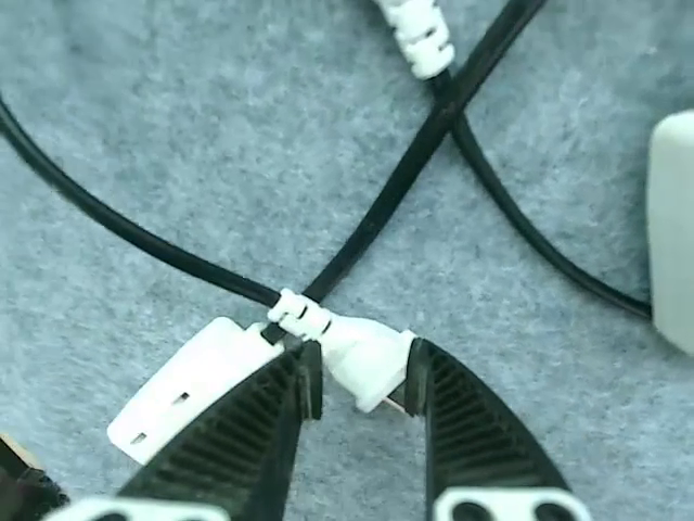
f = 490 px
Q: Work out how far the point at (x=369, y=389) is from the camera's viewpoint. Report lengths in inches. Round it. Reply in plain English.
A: Estimated at 5 inches.
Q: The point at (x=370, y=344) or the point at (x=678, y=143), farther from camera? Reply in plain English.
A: The point at (x=370, y=344) is the more distant one.
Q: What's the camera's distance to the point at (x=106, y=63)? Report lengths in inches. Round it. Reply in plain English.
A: The point at (x=106, y=63) sits about 4 inches away.
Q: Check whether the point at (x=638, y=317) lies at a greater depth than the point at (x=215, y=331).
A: no
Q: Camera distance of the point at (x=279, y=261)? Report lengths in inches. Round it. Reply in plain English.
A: Close to 5 inches.
